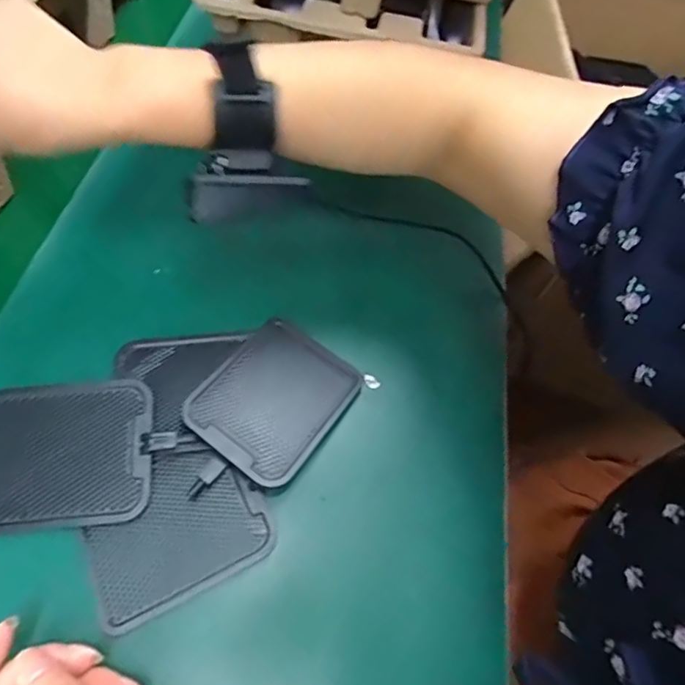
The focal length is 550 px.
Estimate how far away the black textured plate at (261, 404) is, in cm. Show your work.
Opposite edges: (317, 342), (223, 458)
Real size ≈ 9.6 cm
Apparent size = √((317 − 223)² + (458 − 342)²) = 149 px
Depth = focal length × real size ÷ apparent size = 550 × 9.6 ÷ 149 = 35.4 cm
